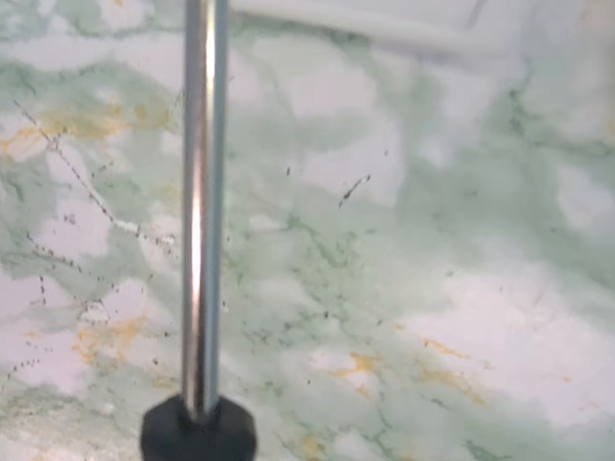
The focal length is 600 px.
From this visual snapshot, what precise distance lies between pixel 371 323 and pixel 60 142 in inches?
5.43

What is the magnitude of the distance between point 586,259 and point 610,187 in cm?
2.5

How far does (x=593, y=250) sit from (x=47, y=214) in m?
0.20

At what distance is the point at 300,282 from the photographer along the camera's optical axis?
0.23m

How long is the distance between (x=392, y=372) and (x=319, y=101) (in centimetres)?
10.0

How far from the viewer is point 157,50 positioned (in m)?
0.23

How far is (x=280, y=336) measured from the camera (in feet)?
0.77

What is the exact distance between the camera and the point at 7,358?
0.741 feet

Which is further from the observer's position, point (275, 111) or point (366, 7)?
point (275, 111)

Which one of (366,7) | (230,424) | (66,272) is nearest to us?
(230,424)

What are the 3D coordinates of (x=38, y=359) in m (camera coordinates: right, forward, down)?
(-0.110, 0.227, 0.050)

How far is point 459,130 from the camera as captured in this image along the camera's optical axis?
23.8cm

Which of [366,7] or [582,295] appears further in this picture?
[582,295]

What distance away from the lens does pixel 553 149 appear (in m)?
0.24

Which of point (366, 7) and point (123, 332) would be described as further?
point (123, 332)

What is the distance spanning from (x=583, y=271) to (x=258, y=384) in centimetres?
12.2

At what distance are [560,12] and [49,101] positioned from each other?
0.620 ft

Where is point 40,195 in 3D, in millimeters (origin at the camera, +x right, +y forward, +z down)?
(-107, 225, -14)

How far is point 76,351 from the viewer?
0.23 metres

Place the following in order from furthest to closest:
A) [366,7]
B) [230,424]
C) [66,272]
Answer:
[66,272], [366,7], [230,424]

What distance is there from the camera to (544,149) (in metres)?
0.24

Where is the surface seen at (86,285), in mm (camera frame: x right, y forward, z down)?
(-89, 228, 21)

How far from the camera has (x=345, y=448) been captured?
239 mm
